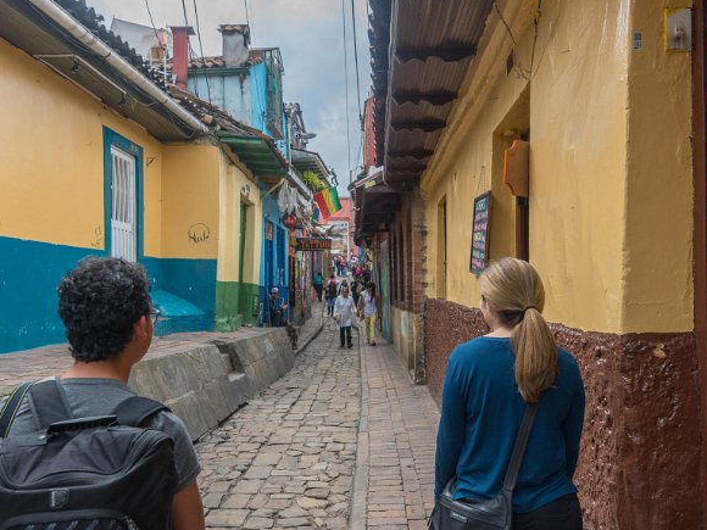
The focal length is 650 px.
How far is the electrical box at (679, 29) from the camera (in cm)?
225.8
